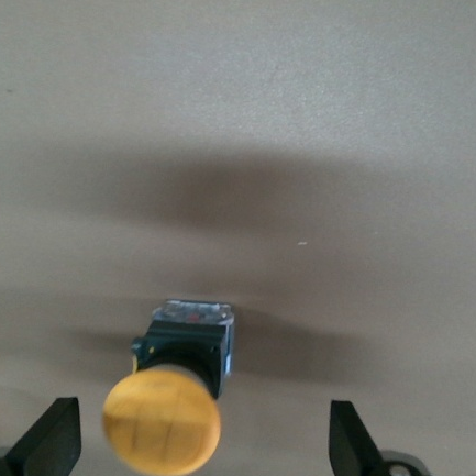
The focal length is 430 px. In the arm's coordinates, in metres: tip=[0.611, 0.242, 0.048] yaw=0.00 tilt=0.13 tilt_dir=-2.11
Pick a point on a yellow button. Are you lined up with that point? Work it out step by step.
Yellow button: pixel (162, 420)
Where the gripper would land: (208, 411)
Gap right in the image ≈ -0.011 m
Gap up in the image ≈ 0.014 m (measured parallel to the ground, though from here the point appears below the landing spot)
Image right, in the arm's axes = (cos(yaw), sin(yaw)) = (cos(0.00), sin(0.00)) = (1.000, 0.000)
Image up, in the arm's axes = (-sin(yaw), cos(yaw)) = (0.000, 1.000)
Move = gap right × image right + gap up × image up = -0.011 × (1.000, 0.000) + 0.014 × (0.000, 1.000) = (-0.011, 0.014) m
Target = tip + move = (0.611, 0.242) + (-0.011, 0.014) = (0.600, 0.256) m
Length of the move = √((-0.011)² + 0.014²) = 0.018 m
Lined up (within 0.02 m)? 0.018 < 0.02, so yes
